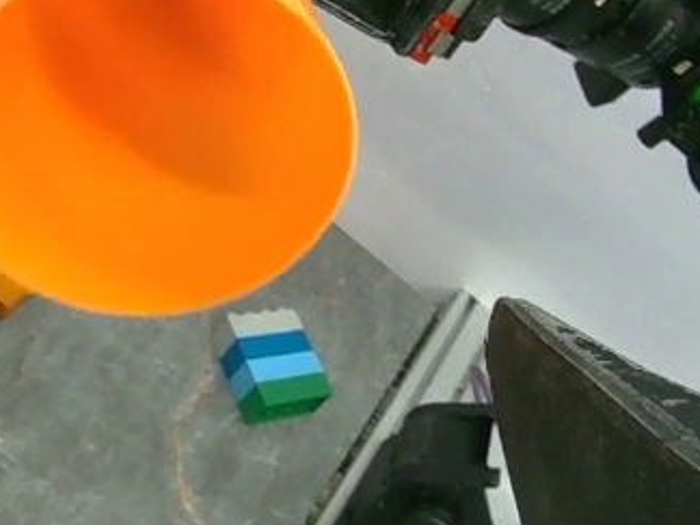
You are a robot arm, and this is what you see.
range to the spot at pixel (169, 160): 0.217 metres
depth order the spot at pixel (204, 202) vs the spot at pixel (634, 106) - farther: the spot at pixel (634, 106)
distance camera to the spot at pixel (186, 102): 0.218 metres
